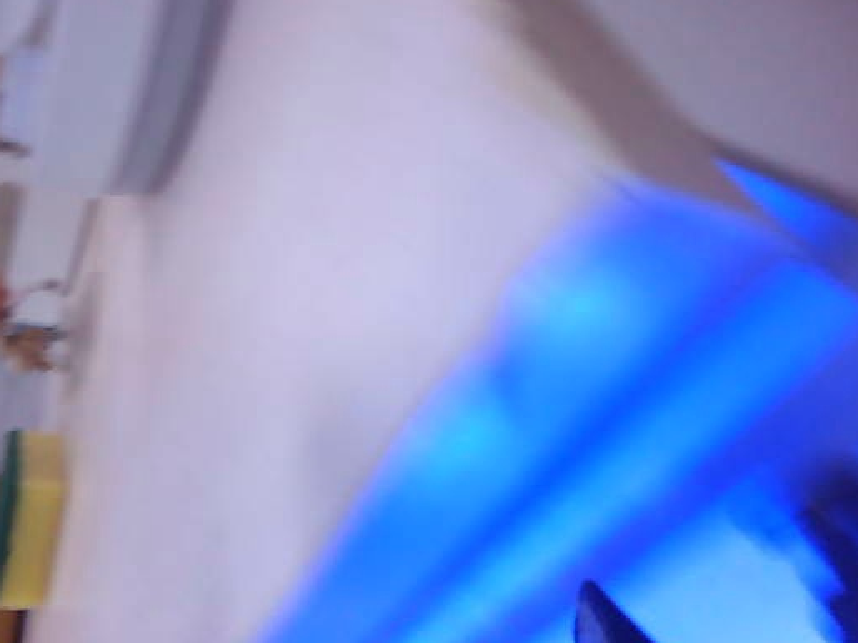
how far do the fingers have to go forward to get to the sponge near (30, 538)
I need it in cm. 22 cm
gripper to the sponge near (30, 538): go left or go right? left
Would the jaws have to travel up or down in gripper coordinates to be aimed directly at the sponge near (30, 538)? down
